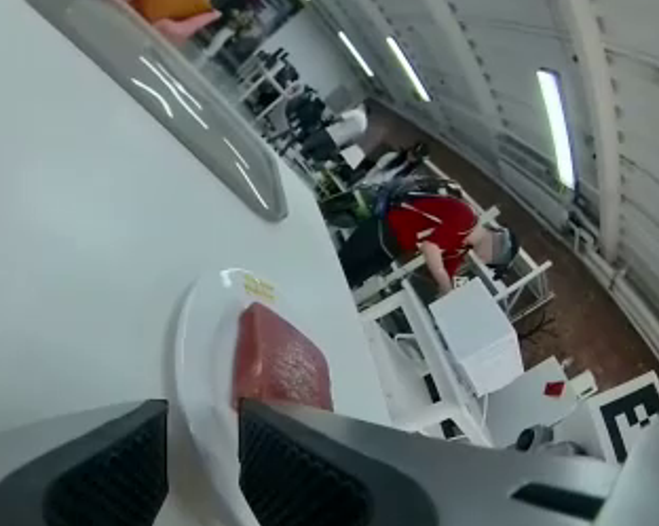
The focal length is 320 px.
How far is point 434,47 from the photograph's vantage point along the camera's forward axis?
4035 millimetres

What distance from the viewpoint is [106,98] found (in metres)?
0.17

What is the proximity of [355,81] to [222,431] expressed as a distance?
6087 mm

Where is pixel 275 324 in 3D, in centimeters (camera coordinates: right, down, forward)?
(-2.7, 3.3, 16.7)

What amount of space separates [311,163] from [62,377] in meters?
4.02

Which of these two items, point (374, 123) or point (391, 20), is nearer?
point (391, 20)

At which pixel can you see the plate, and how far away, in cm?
(197, 328), 13.4 cm

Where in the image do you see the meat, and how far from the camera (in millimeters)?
[279, 362], 148 millimeters

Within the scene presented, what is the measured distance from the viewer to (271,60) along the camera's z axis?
4766 millimetres

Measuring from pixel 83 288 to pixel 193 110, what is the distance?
272 mm

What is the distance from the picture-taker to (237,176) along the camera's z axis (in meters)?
0.29

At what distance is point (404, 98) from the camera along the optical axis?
5.38m

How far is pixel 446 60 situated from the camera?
4.02 meters

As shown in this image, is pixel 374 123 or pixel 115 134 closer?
pixel 115 134

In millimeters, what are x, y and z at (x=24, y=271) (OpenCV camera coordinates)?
(-98, 5, 73)

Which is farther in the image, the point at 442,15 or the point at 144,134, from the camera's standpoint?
the point at 442,15

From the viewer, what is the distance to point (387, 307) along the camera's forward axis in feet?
4.76

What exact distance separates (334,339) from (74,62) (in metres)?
0.32

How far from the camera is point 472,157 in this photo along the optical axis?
16.344 feet
